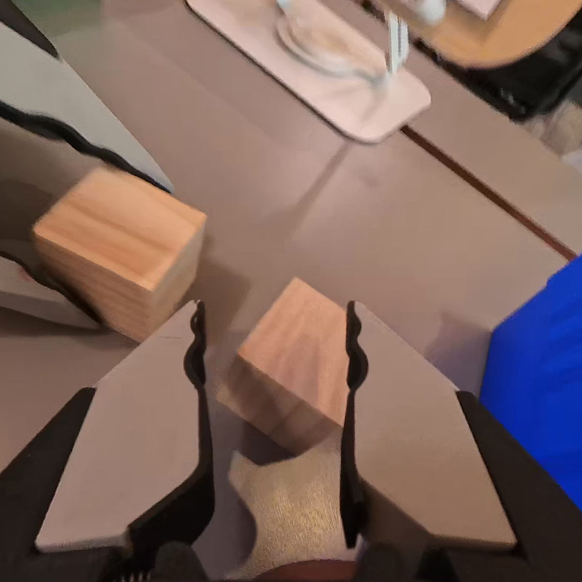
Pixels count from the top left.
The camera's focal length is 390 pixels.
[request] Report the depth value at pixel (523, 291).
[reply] About 0.329 metres
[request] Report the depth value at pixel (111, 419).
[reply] About 0.079 metres
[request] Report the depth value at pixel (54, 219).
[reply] About 0.156 metres
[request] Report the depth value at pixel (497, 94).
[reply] About 1.683 metres
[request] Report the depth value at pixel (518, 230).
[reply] About 0.379 metres
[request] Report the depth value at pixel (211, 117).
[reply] About 0.316 metres
